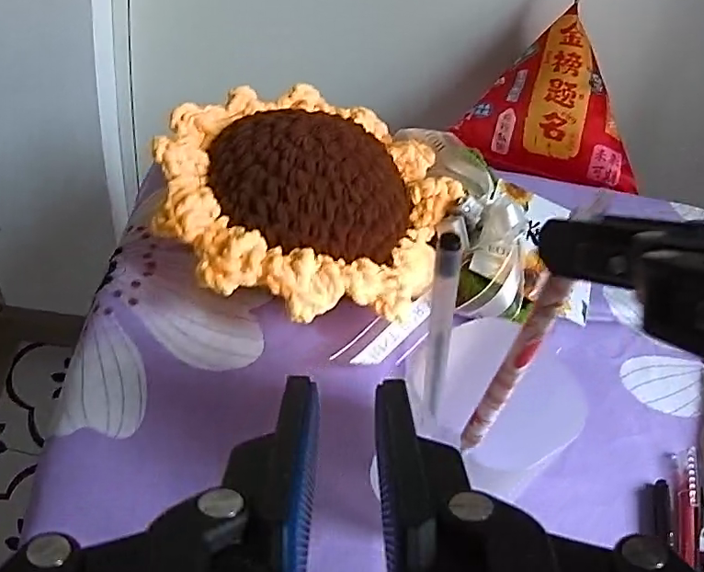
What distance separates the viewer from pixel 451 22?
1.949ft

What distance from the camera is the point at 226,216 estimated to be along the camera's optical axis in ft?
1.08

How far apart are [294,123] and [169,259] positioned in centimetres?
12.2

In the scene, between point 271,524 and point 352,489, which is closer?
point 271,524

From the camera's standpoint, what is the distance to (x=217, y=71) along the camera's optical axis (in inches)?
24.81

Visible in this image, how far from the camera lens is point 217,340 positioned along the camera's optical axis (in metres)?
0.33

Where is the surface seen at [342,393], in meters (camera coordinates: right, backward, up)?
(-0.005, -0.317, -0.061)

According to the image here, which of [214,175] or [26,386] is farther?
[26,386]

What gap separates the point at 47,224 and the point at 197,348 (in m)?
0.53

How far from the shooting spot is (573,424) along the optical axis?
212 millimetres

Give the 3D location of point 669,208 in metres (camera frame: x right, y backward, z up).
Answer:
(0.332, -0.519, 0.077)

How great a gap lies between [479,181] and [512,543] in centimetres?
32.9

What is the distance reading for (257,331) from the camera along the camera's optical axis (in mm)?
338

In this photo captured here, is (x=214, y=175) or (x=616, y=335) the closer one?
(x=214, y=175)

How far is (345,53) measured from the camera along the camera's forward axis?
24.43 inches

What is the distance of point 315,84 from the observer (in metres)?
0.65

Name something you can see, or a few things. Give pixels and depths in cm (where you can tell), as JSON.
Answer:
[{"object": "white pen holder", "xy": [520, 422], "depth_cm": 21.5}, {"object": "crocheted sunflower", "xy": [299, 198], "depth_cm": 32.3}, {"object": "dark cap", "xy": [450, 241]}]

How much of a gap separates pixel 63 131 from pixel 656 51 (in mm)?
760
